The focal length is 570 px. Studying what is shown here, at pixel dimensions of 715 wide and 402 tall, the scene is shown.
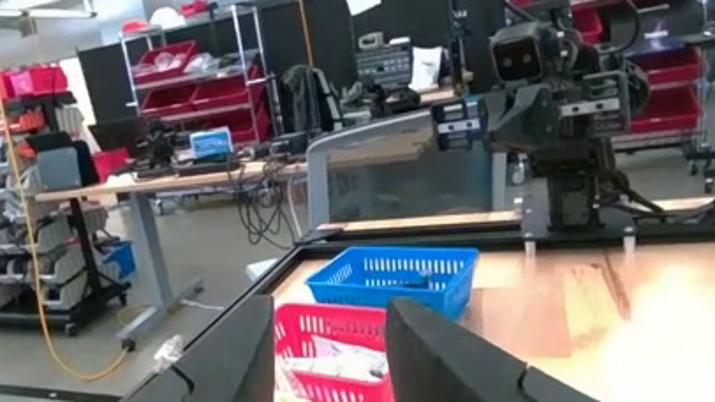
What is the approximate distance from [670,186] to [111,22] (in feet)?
15.265

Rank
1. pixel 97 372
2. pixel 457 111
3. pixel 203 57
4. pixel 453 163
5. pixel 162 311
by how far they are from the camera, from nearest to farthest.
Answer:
pixel 457 111, pixel 453 163, pixel 97 372, pixel 162 311, pixel 203 57

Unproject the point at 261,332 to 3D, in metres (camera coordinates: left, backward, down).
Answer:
(0.015, -0.087, 0.020)

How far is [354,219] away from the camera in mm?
1148

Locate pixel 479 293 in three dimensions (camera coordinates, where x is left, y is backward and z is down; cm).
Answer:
(-13.1, -63.9, 10.1)

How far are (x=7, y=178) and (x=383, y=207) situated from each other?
2.444 meters

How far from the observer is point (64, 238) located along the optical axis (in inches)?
115.25

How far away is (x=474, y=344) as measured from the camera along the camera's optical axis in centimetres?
8.3

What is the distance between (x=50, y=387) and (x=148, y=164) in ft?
3.680

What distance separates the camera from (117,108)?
5.276m

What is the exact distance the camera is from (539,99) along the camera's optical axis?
0.554 metres

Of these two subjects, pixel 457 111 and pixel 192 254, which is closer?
pixel 457 111

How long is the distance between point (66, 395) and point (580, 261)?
2.328 m

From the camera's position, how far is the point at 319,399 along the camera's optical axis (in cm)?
41.2

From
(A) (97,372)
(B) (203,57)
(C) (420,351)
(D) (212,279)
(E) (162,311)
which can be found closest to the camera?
(C) (420,351)

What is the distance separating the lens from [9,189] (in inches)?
108.00

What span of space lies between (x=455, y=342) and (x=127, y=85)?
5.750 meters

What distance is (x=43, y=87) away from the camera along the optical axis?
270.3cm

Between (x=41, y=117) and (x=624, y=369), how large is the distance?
293.4 cm

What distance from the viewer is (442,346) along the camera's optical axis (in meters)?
0.084

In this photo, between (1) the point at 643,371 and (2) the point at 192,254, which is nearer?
(1) the point at 643,371

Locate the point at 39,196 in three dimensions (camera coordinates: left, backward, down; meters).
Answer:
(1.512, -2.541, -0.024)

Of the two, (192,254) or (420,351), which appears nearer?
(420,351)
